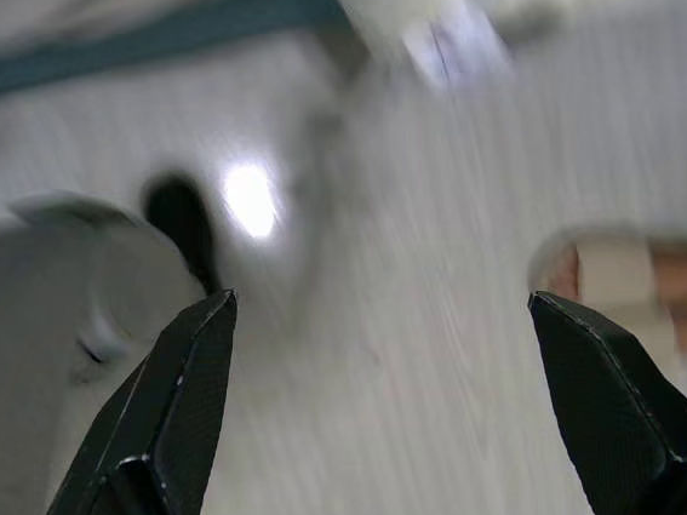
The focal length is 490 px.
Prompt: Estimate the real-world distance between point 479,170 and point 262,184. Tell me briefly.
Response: Around 10.6 inches.

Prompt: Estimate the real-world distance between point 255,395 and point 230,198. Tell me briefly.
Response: Around 10.1 inches.

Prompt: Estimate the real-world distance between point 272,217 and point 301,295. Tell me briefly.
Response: Around 4.1 inches.

